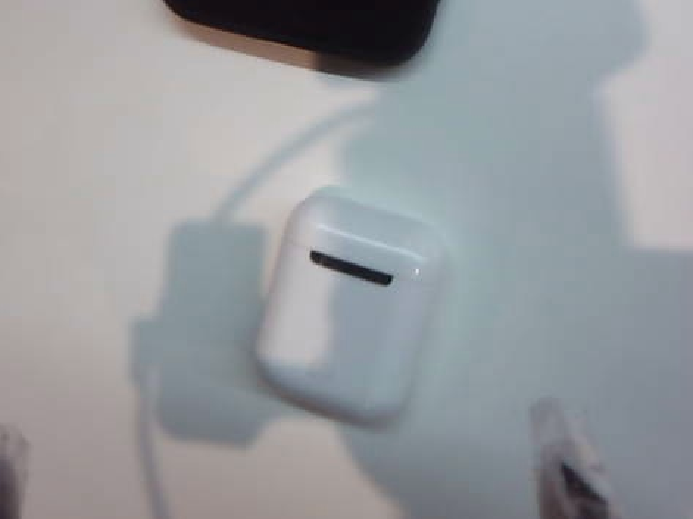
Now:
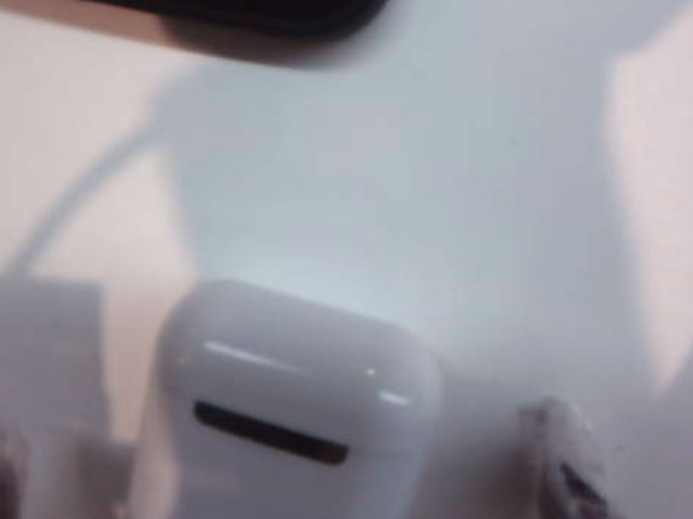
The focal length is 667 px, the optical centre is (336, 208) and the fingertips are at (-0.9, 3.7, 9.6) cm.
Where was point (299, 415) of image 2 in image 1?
[365, 259]
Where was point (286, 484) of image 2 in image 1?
[356, 298]
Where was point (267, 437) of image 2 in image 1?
[347, 273]
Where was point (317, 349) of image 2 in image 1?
[376, 228]
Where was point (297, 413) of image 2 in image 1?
[365, 258]
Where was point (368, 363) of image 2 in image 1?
[404, 235]
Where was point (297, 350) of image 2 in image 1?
[366, 228]
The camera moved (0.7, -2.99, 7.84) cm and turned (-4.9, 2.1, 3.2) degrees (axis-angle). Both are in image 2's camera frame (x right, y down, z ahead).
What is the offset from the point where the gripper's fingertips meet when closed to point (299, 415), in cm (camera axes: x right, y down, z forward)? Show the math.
Same point in image 1: (365, 259)
Lens distortion: small
Without the rotation = (365, 259) rotated by (4.9, -2.1, -3.2) degrees = (342, 201)
Disparity in y = 201 − 415 = -214 px
Pixels from centre = 201 − 208 = -7 px
Depth = (focal length × move down − pixels from centre × move ahead) ÷ disparity = (667 × (-2.99) − (-7) × 7.84) ÷ (-214) = (-1994.33 − (-54.88)) ÷ (-214) = -1939.45 ÷ (-214) = 9.1 cm
Right of the camera = (x − centre x) × depth ÷ focal length = (299 − 336) × 9.1 ÷ 667 = -0.5 cm
Down from the camera = (y − centre y) × depth ÷ focal length = (415 − 208) × 9.1 ÷ 667 = 2.8 cm
Offset = (right, down, depth) − fingertips = (-0.5, 2.8, 9.1) − (-0.9, 3.7, 9.6) = (0.4, -0.9, -0.5) cm
Would closing now pinch that exact spot? maybe
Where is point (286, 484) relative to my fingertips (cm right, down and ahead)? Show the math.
Same point in image 1: (356, 298)
Lens distortion: small
Without the rotation = (356, 298) rotated by (4.9, -2.1, -3.2) degrees = (335, 240)
Disparity in y = 240 − 484 = -244 px
Pixels from centre = 240 − 208 = 32 px
Depth = (focal length × move down − pixels from centre × move ahead) ÷ disparity = (667 × (-2.99) − 32 × 7.84) ÷ (-244) = (-1994.33 − 250.88) ÷ (-244) = -2245.21 ÷ (-244) = 9.2 cm
Right of the camera = (x − centre x) × depth ÷ focal length = (286 − 336) × 9.2 ÷ 667 = -0.7 cm
Down from the camera = (y − centre y) × depth ÷ focal length = (484 − 208) × 9.2 ÷ 667 = 3.8 cm
Offset = (right, down, depth) − fingertips = (-0.7, 3.8, 9.2) − (-0.9, 3.7, 9.6) = (0.2, 0.1, -0.4) cm
Would closing now pinch that exact spot? yes
